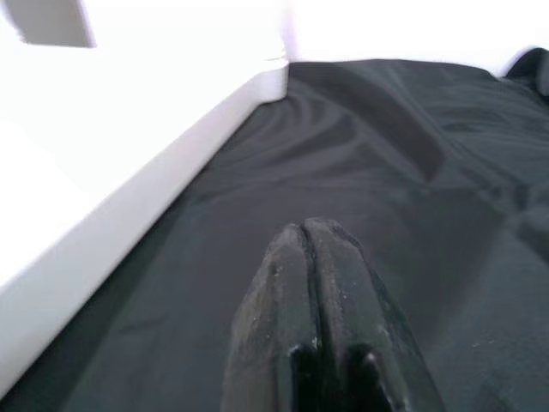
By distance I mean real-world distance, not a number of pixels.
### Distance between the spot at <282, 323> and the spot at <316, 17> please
Roughly 438 mm

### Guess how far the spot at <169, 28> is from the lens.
Roughly 462 mm

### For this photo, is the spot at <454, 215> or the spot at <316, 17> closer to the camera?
The spot at <454, 215>

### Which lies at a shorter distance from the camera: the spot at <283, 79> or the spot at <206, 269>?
The spot at <206, 269>

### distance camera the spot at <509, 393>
Roughly 123 mm

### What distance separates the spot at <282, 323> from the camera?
Roughly 60 mm

